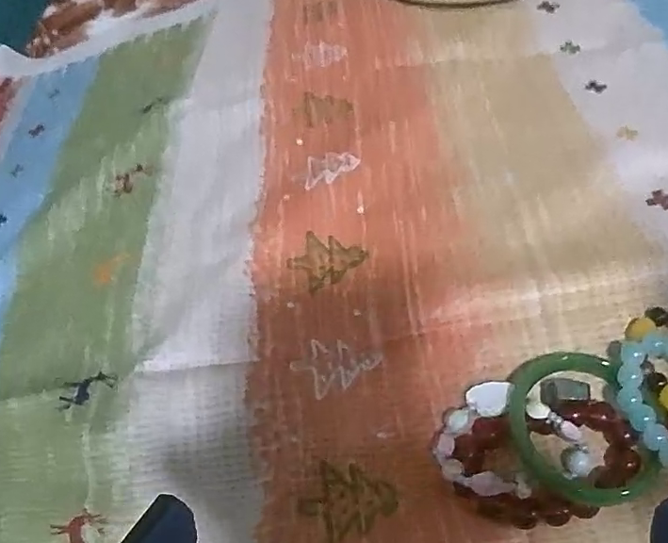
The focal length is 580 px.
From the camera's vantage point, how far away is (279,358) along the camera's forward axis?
276 millimetres

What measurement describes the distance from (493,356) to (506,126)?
16.4 cm

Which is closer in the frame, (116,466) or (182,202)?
(116,466)

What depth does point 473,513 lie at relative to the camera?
0.700 feet

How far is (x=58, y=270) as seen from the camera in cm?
35.4

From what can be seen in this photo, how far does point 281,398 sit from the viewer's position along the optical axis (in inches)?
10.34

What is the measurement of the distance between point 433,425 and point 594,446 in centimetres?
7.1

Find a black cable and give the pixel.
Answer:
(470,6)

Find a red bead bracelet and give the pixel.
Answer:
[513,476]

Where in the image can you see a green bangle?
(577, 431)

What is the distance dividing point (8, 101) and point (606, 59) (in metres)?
0.57

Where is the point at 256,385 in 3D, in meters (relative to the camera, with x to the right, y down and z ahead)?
(-0.037, 0.053, 0.269)

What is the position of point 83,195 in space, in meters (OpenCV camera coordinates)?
(-0.184, -0.059, 0.395)

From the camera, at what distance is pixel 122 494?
249 millimetres

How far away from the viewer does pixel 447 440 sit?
9.15 inches

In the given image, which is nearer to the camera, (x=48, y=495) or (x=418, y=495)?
(x=418, y=495)

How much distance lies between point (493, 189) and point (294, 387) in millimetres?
157

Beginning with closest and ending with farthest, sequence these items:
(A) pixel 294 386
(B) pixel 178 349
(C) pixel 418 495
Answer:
(C) pixel 418 495, (A) pixel 294 386, (B) pixel 178 349

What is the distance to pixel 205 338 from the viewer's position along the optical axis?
291 mm

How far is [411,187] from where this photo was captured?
32.9 centimetres
